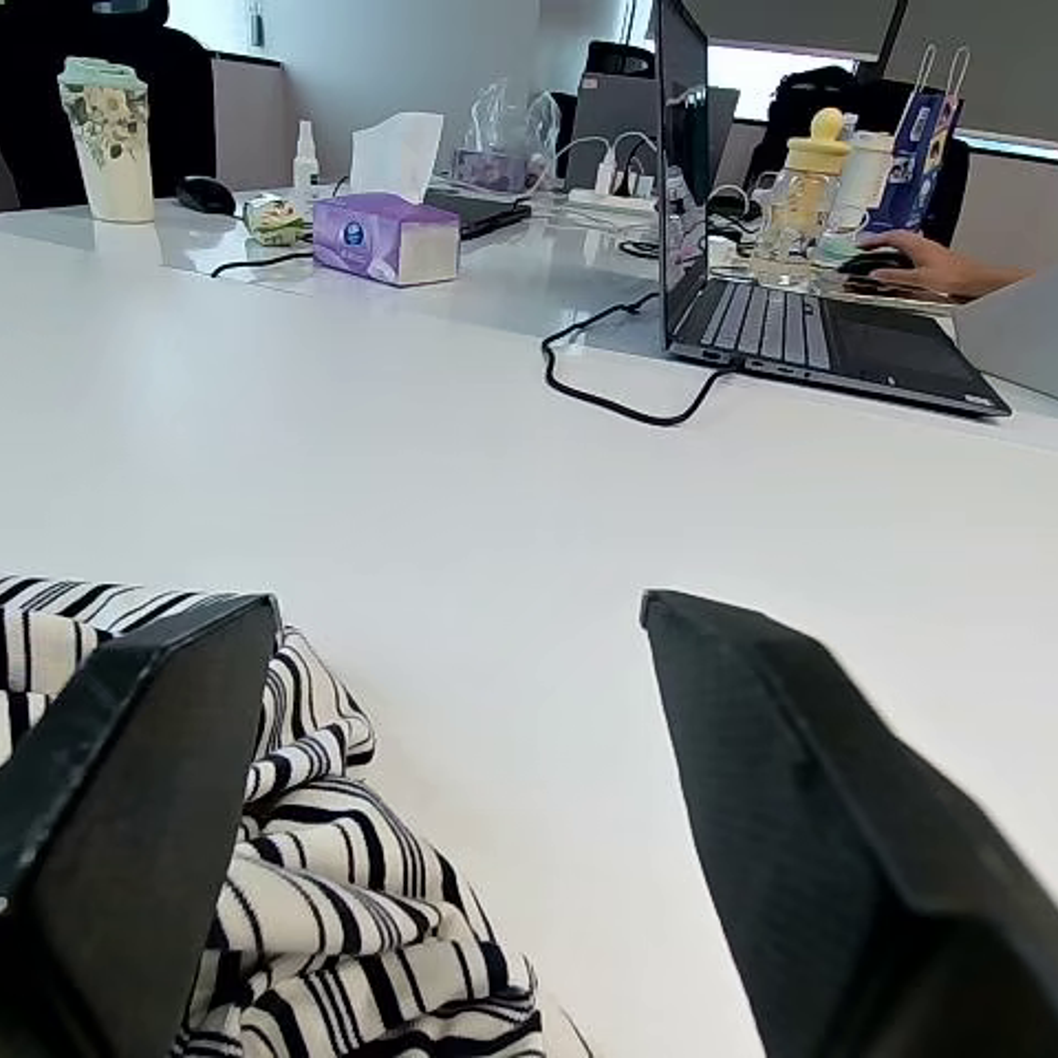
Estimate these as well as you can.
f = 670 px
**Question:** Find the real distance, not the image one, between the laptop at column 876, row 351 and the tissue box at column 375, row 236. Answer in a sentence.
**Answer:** In the real scene, the laptop at column 876, row 351 and the tissue box at column 375, row 236 are separated by 46.3 centimetres, point to point.

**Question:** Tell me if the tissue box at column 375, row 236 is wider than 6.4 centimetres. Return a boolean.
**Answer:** True

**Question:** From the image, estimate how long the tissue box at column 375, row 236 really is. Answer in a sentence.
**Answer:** The span of the tissue box at column 375, row 236 along its longest direction is 14.5 centimetres.

